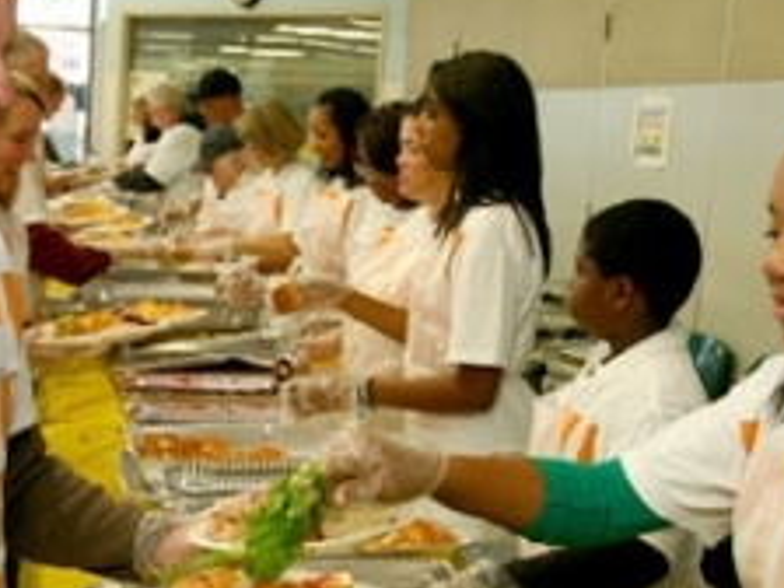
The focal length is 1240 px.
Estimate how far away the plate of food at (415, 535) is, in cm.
205.7
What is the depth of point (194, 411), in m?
2.850
